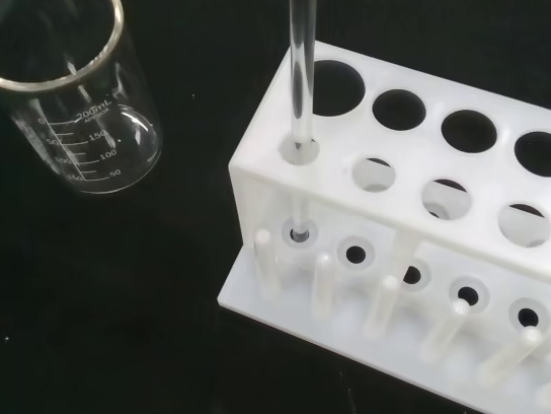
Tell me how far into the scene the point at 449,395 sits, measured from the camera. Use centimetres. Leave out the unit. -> 27.8
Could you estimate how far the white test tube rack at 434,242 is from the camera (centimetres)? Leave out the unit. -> 22.7
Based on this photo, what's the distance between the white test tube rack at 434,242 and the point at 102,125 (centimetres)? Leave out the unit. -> 15.6
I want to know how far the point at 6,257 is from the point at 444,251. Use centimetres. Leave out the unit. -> 22.1
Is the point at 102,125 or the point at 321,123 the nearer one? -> point at 321,123
